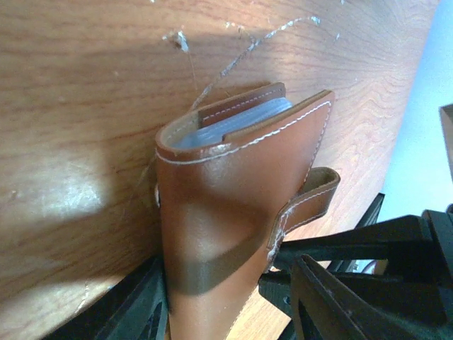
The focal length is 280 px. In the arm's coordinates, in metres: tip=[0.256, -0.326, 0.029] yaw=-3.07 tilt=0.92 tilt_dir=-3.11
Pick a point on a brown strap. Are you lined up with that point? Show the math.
Brown strap: pixel (308, 205)
Going straight down, the gripper lands at: (227, 271)
Offset right in the image ≈ 0.047 m
Offset up in the image ≈ 0.006 m
Image right, in the arm's axes = (cos(yaw), sin(yaw)) = (cos(-3.07), sin(-3.07)) = (-0.997, -0.072)
Image up, in the arm's axes = (-sin(yaw), cos(yaw)) = (0.072, -0.997)
Move = offset right * image right + offset up * image up = 0.047 * (-0.997, -0.072) + 0.006 * (0.072, -0.997) = (-0.046, -0.009) m
New position = tip + move = (0.256, -0.326) + (-0.046, -0.009) = (0.210, -0.335) m
Distance to move = sqrt((-0.046)^2 + (-0.009)^2) = 0.047 m
Lined up (within 0.02 m)? 0.047 >= 0.02, so no
